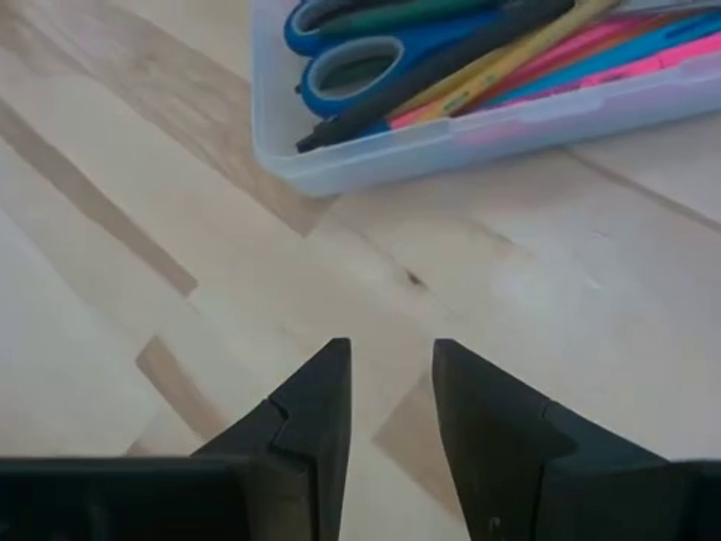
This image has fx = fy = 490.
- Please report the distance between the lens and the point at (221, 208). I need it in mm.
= 224
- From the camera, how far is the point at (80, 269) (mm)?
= 233
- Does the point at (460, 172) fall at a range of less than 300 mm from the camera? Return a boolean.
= True
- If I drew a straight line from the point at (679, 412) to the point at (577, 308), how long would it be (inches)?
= 1.7
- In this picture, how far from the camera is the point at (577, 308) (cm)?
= 17.1
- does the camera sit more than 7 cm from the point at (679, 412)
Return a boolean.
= True
